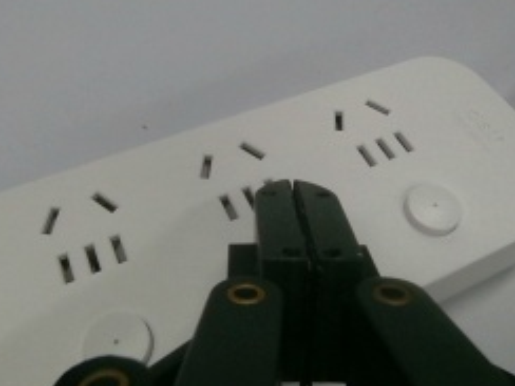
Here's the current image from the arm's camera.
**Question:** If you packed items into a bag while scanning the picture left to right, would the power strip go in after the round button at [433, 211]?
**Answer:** no

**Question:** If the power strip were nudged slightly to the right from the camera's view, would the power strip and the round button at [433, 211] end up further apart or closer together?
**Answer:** closer together

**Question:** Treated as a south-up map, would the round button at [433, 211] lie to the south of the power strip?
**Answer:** yes

